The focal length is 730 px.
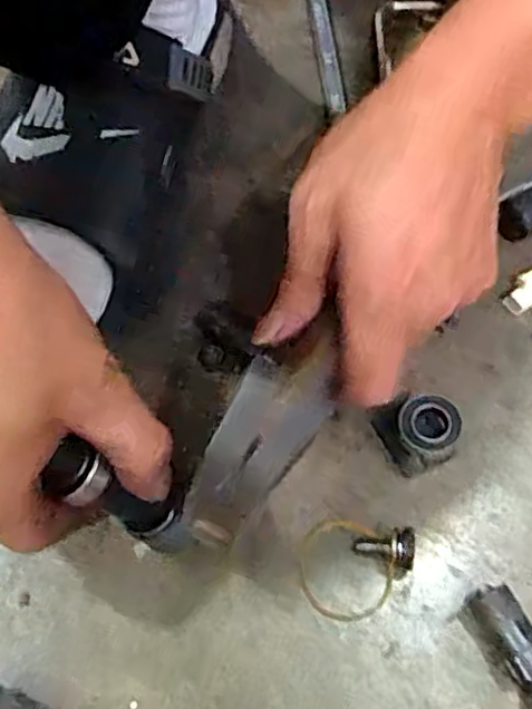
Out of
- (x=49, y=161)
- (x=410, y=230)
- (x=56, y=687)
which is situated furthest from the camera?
(x=49, y=161)

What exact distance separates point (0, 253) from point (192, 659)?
19.9 centimetres

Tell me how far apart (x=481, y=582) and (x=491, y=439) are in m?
0.075

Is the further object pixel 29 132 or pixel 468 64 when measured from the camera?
pixel 29 132

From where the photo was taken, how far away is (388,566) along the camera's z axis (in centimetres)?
34.2

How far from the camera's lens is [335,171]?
0.927 feet

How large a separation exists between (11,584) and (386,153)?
0.252 m

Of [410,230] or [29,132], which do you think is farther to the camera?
[29,132]

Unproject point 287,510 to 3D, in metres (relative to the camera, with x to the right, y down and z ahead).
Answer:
(0.010, 0.076, 0.352)

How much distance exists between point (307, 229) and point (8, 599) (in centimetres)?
21.6

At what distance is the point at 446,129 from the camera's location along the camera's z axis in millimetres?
276

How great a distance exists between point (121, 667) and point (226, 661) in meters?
0.047

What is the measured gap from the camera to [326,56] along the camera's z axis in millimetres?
471

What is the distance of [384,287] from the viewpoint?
0.272 metres

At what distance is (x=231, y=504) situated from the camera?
356mm

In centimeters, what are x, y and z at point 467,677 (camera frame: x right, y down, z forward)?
(9.1, 14.6, 32.1)

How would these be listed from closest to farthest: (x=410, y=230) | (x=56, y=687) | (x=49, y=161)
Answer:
(x=410, y=230) < (x=56, y=687) < (x=49, y=161)

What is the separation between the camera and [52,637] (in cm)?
32.7

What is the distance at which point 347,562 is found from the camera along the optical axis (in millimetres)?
343

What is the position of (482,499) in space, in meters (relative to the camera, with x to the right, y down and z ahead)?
(0.108, 0.073, 0.359)

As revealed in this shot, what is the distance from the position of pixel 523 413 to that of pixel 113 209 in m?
0.236

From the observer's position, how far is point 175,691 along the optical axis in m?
0.317

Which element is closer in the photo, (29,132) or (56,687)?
(56,687)
